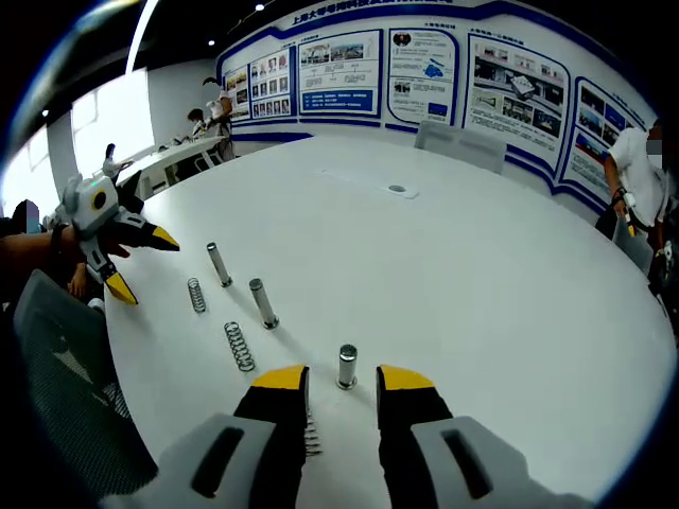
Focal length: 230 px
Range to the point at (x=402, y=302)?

~0.232 m

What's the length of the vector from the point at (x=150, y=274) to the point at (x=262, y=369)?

~0.262 m

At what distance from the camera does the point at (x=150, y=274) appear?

~0.257 m

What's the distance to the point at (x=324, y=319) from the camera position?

~0.215 m

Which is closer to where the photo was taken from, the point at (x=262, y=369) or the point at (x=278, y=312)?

the point at (x=262, y=369)

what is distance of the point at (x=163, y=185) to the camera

~3.004 m

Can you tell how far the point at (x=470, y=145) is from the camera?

~0.760 m

